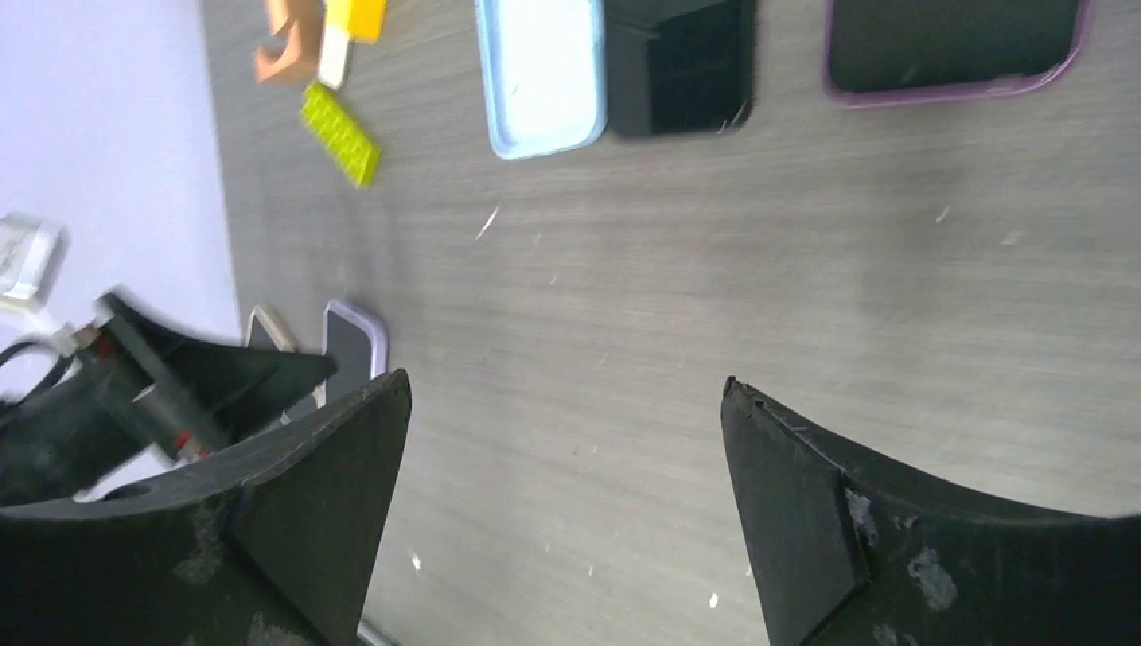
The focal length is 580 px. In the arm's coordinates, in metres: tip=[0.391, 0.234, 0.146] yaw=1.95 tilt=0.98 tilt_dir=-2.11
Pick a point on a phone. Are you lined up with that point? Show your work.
Phone: at (354, 330)
Going straight down, the gripper lands at: (772, 330)
Gap right in the image ≈ -0.327 m
Gap up in the image ≈ -0.038 m
Image right, in the arm's axes = (cos(yaw), sin(yaw)) = (cos(1.95), sin(1.95)) = (-0.370, 0.929)
Image up, in the arm's axes = (-sin(yaw), cos(yaw)) = (-0.929, -0.370)
Move = gap right × image right + gap up × image up = -0.327 × (-0.370, 0.929) + (-0.038) × (-0.929, -0.370) = (0.156, -0.290) m
New position = tip + move = (0.391, 0.234) + (0.156, -0.290) = (0.547, -0.056) m
Length of the move = √(0.156² + (-0.290)²) = 0.329 m
Lined up (within 0.02 m)? 0.329 ≥ 0.02, so no
